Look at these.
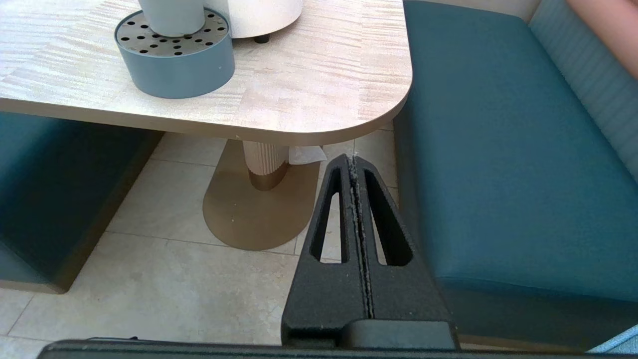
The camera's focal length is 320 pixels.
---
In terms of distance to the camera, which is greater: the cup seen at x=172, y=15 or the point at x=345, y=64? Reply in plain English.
My answer is the point at x=345, y=64.
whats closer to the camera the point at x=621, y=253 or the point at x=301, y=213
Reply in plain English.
That would be the point at x=621, y=253.
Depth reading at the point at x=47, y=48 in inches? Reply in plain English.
Approximately 15.9 inches.
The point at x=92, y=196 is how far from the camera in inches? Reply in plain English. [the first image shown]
It's about 37.5 inches away.
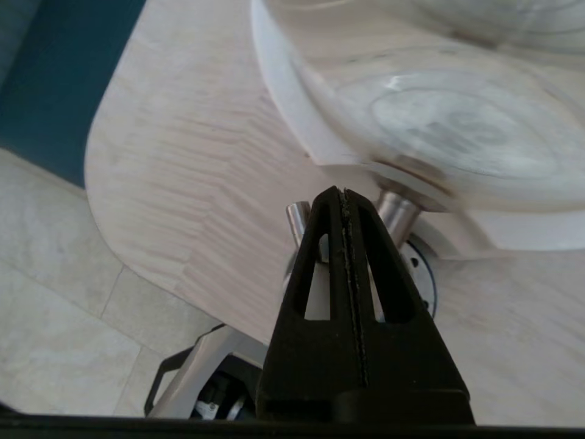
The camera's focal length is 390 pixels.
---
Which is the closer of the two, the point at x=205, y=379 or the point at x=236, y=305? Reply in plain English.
The point at x=236, y=305 is closest.
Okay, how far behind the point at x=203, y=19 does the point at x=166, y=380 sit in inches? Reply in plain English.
About 23.7 inches.
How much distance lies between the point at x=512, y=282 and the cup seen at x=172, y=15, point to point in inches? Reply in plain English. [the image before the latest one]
Best guess: 26.3 inches.
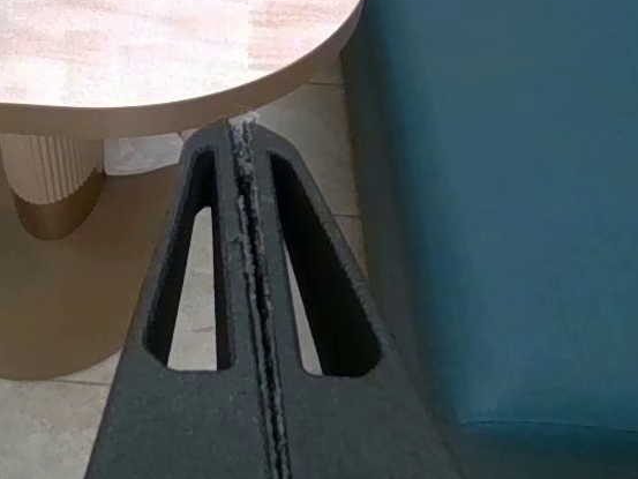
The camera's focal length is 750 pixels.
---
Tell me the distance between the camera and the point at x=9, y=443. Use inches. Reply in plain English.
I'd say 37.6 inches.
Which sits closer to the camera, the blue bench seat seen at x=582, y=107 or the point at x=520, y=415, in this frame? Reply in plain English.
Going with the point at x=520, y=415.
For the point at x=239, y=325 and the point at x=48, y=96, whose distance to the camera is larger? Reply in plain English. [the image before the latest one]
The point at x=48, y=96 lies farther out.
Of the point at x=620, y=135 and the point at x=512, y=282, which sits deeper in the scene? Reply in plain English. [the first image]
The point at x=620, y=135 is farther.
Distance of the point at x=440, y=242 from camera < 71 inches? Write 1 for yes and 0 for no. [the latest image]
1
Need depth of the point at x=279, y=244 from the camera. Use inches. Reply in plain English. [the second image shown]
Looks like 15.6 inches.
